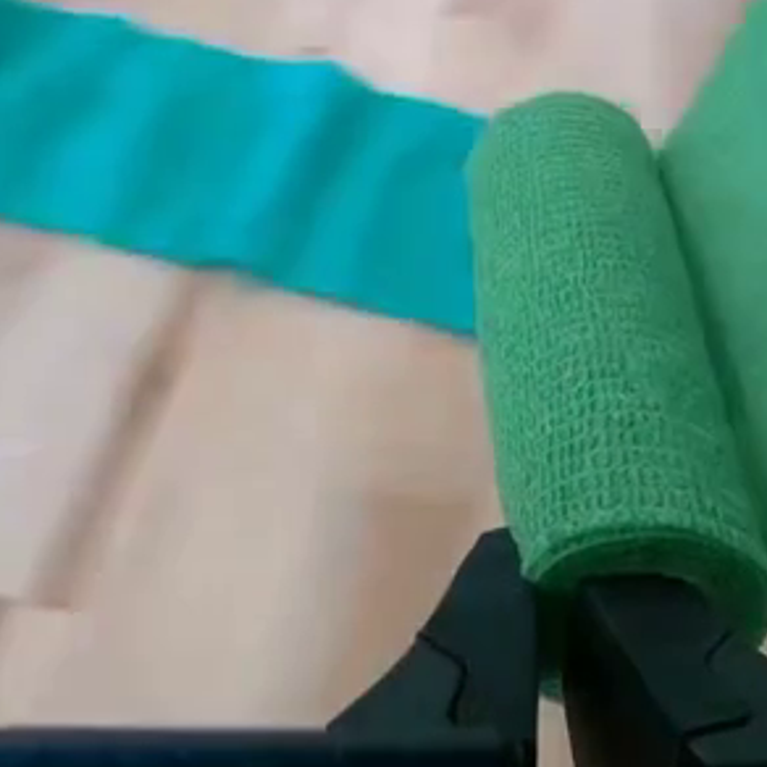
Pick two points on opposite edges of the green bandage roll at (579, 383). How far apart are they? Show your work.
Real size: about 3.0 cm
Edge pixels: (487, 407), (707, 352)
Size in the image = sqrt((707 - 487)^2 + (407 - 352)^2) = 227 px
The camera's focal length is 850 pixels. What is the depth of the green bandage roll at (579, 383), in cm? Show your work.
Distance from the camera = focal length * real size / size in the image = 850 * 3.0 / 227 = 11.2 cm
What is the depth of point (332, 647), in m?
0.206
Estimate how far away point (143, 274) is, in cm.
25.4
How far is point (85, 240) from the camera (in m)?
0.256
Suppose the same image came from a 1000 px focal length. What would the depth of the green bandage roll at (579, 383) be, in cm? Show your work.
Distance from the camera = focal length * real size / size in the image = 1000 * 3.0 / 227 = 13.2 cm
